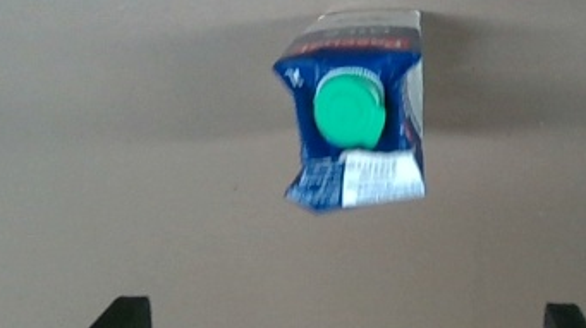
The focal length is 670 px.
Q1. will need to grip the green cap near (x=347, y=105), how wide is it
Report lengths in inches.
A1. roughly 1.3 in

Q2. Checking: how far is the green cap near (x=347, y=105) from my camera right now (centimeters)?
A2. I'd estimate 30.1 cm.

